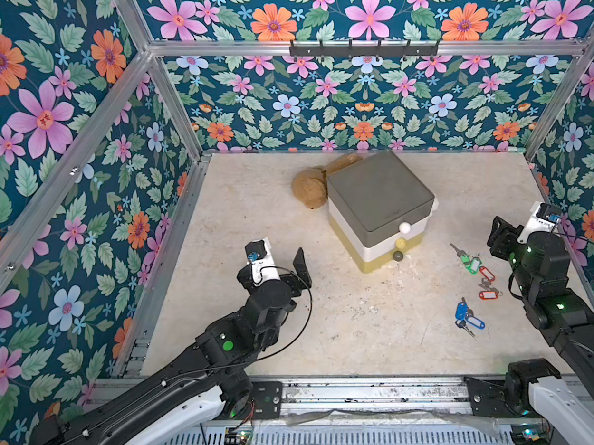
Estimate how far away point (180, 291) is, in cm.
91.7
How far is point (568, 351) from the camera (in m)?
0.528
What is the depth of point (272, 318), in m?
0.569
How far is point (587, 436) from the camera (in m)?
0.521
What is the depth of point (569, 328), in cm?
53.3
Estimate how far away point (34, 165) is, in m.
0.636
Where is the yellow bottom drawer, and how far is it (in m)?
(370, 267), 0.934 m
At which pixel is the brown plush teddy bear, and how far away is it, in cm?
(310, 184), 99.3 cm
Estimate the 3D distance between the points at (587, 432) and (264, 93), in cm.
106.1
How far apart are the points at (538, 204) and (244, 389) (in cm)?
66.6
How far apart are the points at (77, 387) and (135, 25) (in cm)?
85.0
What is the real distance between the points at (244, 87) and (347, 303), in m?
0.704
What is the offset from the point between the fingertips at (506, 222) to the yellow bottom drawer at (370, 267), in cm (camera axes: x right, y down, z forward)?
-29.9, 13.7, 14.0
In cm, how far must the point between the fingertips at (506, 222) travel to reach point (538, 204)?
12.1
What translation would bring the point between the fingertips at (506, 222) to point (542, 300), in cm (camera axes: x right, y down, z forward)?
-3.8, 10.8, -21.4
